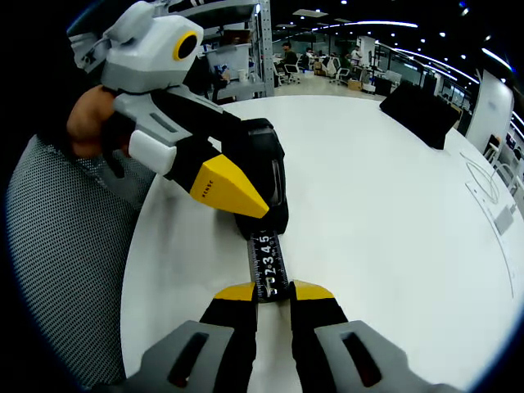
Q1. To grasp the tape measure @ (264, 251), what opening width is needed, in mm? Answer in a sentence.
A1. To grasp the tape measure @ (264, 251), the gripper must open about 24 millimetres.

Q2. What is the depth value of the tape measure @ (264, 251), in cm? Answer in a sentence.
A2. The tape measure @ (264, 251) has a depth from the camera of 13.2 centimetres.

